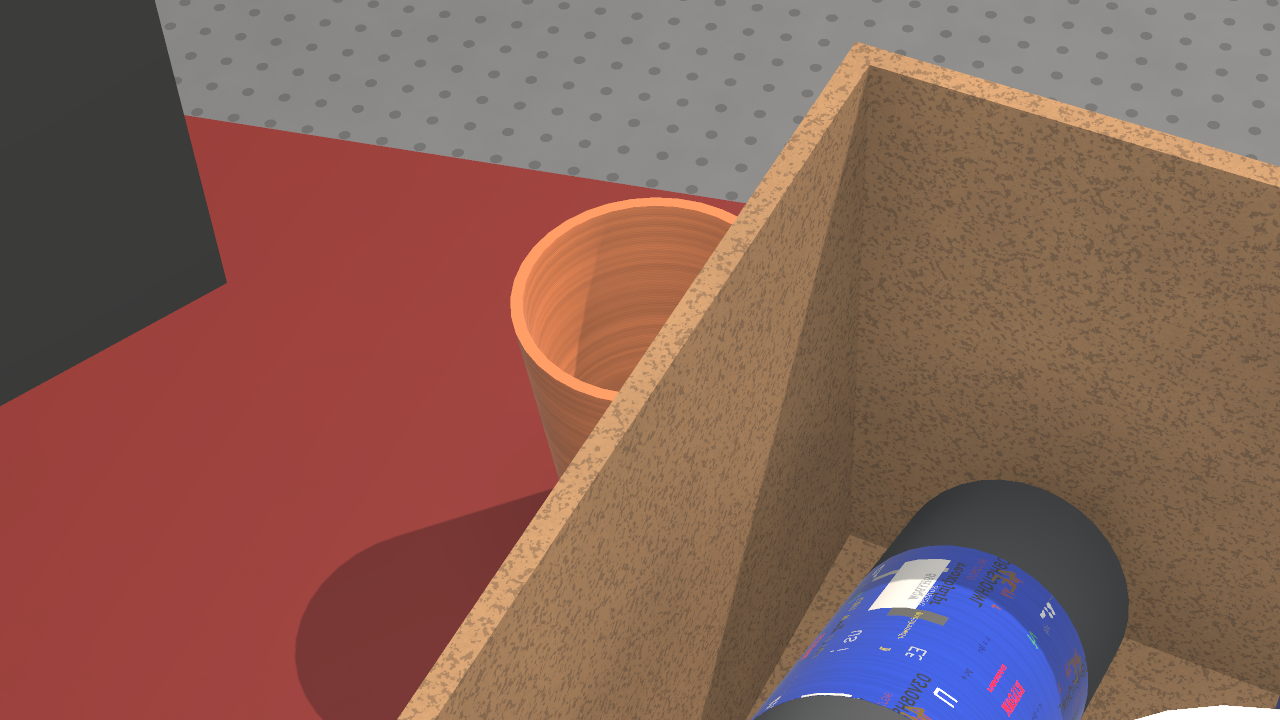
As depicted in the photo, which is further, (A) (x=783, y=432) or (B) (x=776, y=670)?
(B) (x=776, y=670)

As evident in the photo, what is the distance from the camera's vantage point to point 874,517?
0.611 metres

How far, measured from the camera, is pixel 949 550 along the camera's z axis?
0.528m

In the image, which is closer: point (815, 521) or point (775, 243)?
point (775, 243)

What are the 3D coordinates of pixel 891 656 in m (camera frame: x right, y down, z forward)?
(0.053, 0.062, 0.482)

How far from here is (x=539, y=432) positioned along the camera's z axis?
654 millimetres

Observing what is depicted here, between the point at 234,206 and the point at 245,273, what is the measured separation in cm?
3.0

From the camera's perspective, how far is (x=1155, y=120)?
1.669m

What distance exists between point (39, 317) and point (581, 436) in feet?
0.484

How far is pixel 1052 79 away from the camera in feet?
5.586

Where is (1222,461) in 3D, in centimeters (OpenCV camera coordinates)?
(13.4, 2.3, 53.2)

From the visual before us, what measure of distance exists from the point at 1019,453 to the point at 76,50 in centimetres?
25.4

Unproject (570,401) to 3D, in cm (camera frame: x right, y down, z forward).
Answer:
(-1.7, 1.0, 54.9)

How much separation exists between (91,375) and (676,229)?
19.6 cm

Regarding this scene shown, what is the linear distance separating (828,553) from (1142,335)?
4.89 inches

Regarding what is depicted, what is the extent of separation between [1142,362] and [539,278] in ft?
0.492

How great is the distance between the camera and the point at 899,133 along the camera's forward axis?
507mm

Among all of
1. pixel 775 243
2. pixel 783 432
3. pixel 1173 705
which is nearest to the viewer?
pixel 775 243

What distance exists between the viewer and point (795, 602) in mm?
592

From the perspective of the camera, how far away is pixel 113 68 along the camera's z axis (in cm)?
43.4

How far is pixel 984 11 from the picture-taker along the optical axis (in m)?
1.757

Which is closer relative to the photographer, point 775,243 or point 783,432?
point 775,243

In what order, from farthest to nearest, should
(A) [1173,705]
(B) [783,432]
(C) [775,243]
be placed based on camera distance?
1. (A) [1173,705]
2. (B) [783,432]
3. (C) [775,243]
